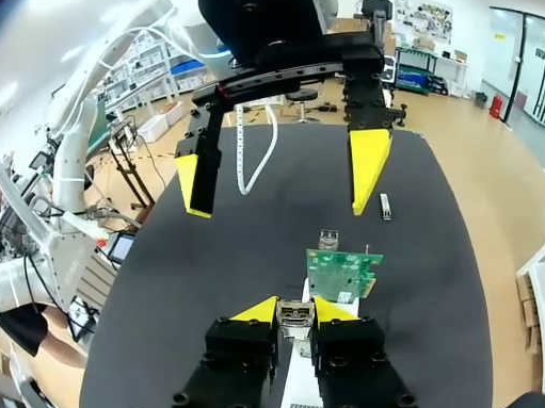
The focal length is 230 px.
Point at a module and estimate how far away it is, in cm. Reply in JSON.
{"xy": [340, 277], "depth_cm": 21.6}
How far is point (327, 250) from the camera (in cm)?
18.4
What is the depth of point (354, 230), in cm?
37.9
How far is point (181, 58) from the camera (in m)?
3.210
